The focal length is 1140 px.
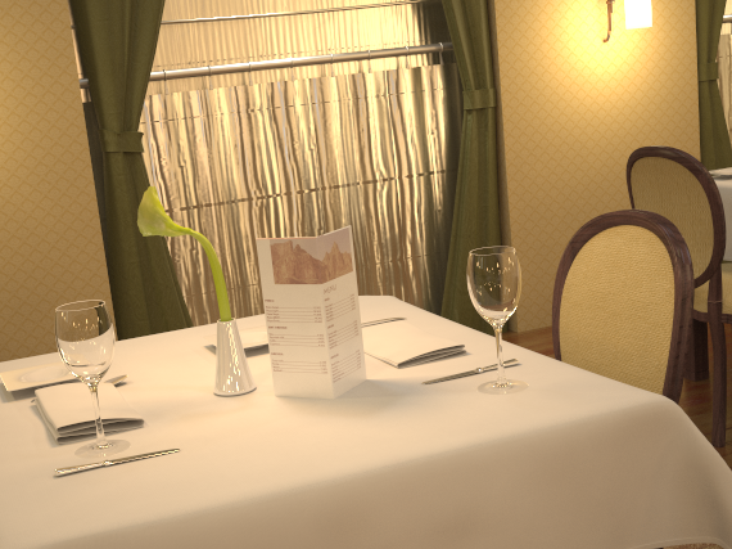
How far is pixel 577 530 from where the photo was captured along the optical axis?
1.71m

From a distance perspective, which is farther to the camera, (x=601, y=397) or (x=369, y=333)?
(x=369, y=333)

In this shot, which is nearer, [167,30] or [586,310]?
[586,310]

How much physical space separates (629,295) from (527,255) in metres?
3.03

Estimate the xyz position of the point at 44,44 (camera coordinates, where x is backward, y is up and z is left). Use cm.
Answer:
(-433, 87, 122)

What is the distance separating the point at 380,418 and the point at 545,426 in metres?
0.26

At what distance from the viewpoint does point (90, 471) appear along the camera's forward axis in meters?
1.65

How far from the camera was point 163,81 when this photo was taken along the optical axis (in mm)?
4756

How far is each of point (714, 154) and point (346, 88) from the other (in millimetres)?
1921

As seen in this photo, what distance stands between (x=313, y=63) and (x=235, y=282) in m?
1.00

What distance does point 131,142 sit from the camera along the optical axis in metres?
4.53

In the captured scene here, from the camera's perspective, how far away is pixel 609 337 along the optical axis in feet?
7.62

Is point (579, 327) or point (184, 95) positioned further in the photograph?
point (184, 95)

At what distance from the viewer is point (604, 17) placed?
17.3 feet

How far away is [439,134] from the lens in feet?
17.2

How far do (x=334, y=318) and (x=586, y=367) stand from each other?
726 mm

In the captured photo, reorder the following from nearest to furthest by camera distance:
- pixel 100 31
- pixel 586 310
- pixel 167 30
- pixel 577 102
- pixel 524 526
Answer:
pixel 524 526 < pixel 586 310 < pixel 100 31 < pixel 167 30 < pixel 577 102

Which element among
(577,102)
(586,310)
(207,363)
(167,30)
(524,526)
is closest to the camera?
(524,526)

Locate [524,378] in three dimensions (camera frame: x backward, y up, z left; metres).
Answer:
(-1.91, -0.17, -0.27)

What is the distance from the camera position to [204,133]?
480 cm

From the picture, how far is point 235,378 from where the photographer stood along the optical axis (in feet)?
6.47

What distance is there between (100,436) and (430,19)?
3.79 m

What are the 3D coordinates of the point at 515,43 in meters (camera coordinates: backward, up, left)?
(-5.12, 1.03, -0.67)
